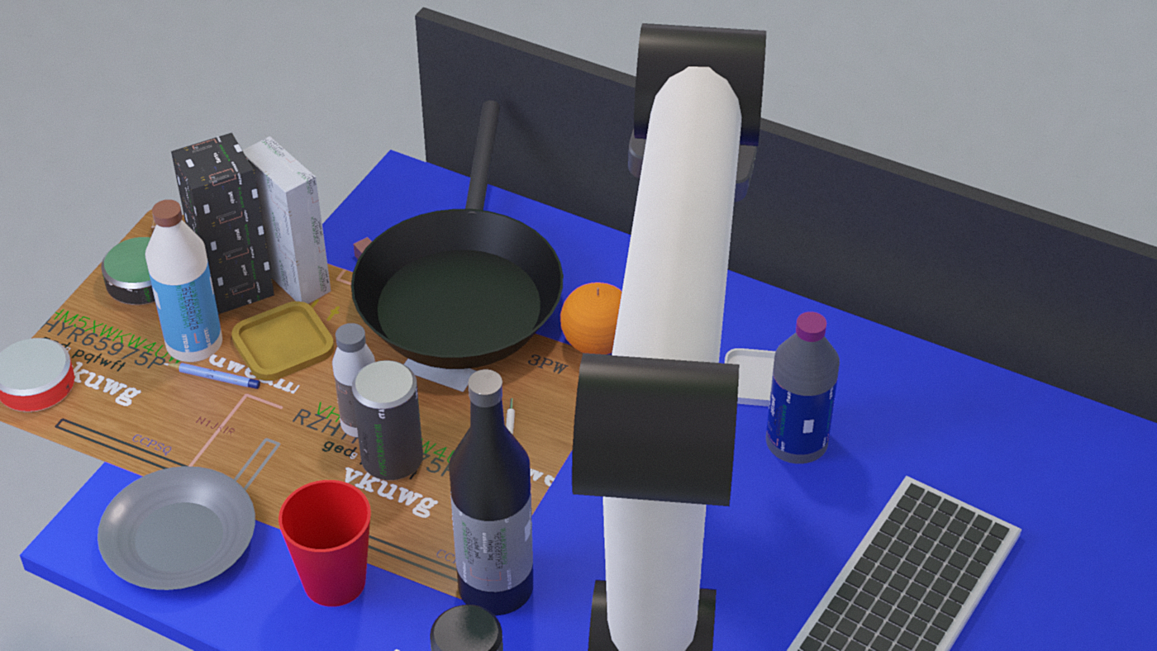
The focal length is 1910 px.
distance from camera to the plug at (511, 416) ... 2.06m
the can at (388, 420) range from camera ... 1.93m
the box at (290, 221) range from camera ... 2.09m
